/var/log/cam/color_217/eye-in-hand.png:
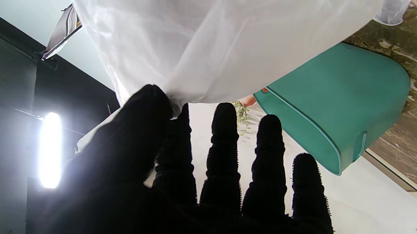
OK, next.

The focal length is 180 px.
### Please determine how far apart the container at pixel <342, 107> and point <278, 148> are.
Straight line: 17.2 cm.

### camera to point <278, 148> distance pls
The camera is 11.9 cm from point <278, 148>.

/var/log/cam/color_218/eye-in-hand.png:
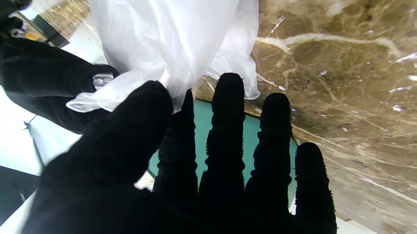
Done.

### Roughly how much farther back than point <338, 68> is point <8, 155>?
Point <8, 155> sits 182.4 cm further back.

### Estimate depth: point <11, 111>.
Looks like 191.9 cm.

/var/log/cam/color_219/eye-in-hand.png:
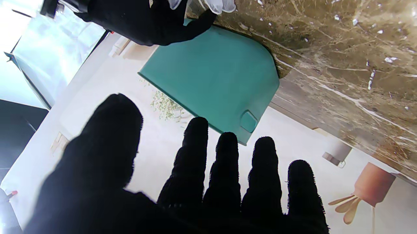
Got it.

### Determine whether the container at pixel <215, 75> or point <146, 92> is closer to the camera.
The container at pixel <215, 75>.

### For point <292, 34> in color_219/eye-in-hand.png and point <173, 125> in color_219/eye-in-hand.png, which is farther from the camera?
Point <173, 125> in color_219/eye-in-hand.png, it's more distant.

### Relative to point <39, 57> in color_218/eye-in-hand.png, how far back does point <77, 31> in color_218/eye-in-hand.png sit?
Approximately 32.3 cm.

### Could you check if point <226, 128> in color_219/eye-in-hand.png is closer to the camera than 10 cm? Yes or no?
no

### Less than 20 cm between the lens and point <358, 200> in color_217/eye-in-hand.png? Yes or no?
no

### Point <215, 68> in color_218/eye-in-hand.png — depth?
Maybe 20.1 cm.

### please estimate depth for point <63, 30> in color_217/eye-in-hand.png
161.1 cm from the camera.

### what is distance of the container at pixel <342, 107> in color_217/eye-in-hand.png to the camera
About 23.0 cm.

